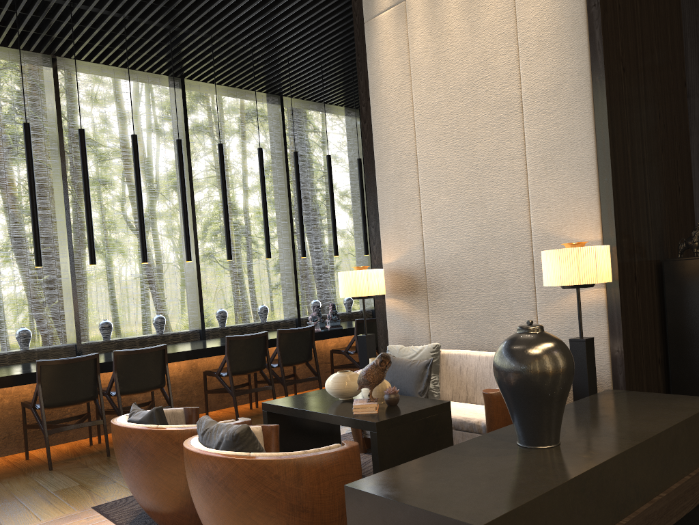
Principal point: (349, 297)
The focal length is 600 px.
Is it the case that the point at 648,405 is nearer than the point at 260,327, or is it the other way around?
the point at 648,405

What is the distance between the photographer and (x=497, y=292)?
4257 millimetres

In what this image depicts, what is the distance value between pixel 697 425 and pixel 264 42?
19.1 ft

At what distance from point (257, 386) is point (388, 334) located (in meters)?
1.86

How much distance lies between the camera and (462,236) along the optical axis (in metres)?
4.45

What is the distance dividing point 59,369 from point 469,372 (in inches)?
122

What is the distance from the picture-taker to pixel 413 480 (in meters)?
2.08

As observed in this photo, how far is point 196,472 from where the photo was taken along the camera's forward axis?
2.40 meters

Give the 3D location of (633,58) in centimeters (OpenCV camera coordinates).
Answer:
(180, -151, 382)

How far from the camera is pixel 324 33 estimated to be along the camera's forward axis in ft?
21.5

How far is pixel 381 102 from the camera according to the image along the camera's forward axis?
16.3 ft

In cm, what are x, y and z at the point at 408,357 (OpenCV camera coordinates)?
(43, 43, 436)

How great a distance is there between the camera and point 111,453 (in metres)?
4.89

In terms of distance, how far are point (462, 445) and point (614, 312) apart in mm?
1700

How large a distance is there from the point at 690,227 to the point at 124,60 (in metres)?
5.99

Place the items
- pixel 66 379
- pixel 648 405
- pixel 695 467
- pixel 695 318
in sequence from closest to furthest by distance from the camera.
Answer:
1. pixel 695 467
2. pixel 648 405
3. pixel 695 318
4. pixel 66 379

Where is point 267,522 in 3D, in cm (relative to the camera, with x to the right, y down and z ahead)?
(-31, 85, 229)

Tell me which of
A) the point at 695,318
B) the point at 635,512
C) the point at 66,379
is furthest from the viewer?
the point at 66,379

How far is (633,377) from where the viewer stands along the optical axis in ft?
12.0

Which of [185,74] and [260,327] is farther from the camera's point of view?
[260,327]

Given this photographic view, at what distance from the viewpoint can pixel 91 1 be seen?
5497 millimetres

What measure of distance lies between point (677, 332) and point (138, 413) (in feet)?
10.8

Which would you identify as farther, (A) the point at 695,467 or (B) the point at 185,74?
(B) the point at 185,74
